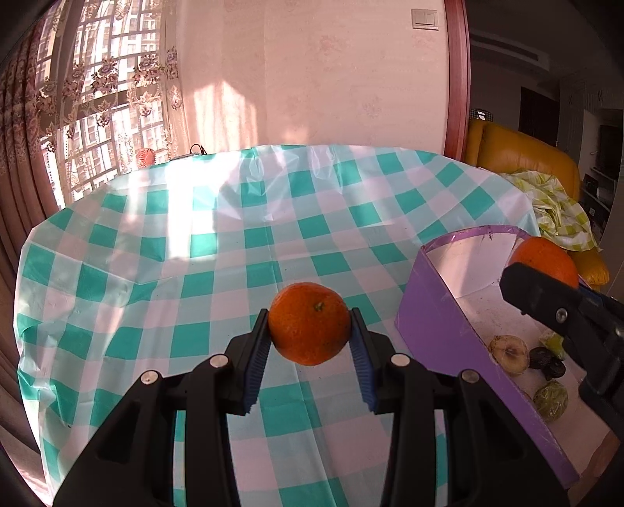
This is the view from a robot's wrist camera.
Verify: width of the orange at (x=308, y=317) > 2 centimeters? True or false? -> True
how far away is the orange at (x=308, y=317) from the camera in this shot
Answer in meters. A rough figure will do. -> 0.10 meters
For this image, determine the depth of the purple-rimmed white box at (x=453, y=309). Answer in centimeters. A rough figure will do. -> 17 centimeters
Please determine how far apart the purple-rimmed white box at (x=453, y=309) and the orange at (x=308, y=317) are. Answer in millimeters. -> 138 millimeters
